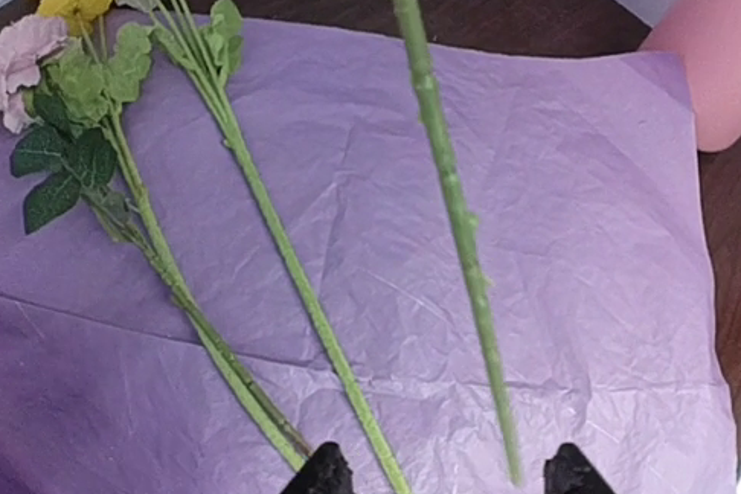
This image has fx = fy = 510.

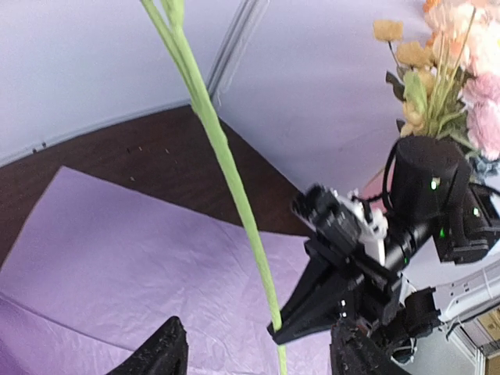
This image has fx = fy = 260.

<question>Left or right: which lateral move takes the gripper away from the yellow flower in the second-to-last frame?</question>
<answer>Right.</answer>
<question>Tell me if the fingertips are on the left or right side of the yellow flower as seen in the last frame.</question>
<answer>Left.</answer>
